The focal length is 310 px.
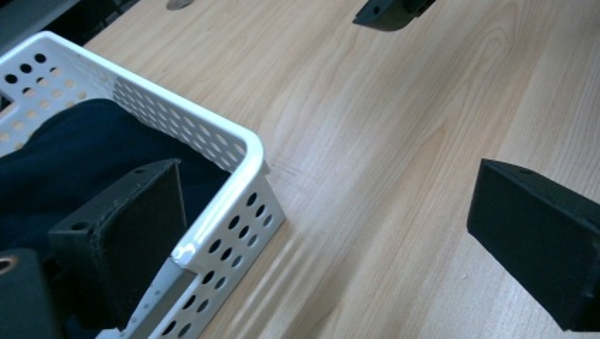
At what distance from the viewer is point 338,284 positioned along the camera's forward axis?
0.184m

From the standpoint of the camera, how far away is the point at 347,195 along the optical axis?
214 millimetres

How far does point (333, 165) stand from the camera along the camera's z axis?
0.229 metres

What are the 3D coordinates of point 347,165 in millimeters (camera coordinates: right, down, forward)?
(35, -3, 226)

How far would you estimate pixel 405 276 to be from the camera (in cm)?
17.8

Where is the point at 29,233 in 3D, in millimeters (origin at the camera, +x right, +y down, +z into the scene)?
(-178, 42, 199)

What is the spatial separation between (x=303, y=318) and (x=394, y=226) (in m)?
0.078

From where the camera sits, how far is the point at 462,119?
0.224 meters

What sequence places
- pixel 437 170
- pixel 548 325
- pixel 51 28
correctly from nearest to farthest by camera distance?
pixel 548 325 → pixel 437 170 → pixel 51 28

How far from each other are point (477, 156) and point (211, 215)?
0.177 meters

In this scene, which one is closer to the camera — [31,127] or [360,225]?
[360,225]

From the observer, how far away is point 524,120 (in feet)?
0.697

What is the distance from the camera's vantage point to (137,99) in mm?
226

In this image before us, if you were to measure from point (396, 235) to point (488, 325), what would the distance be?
64 millimetres

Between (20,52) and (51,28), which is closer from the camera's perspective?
(20,52)

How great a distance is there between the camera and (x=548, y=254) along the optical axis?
0.066m

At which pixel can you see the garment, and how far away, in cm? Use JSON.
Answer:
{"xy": [64, 151], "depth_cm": 21.6}

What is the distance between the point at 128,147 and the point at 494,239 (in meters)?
0.224
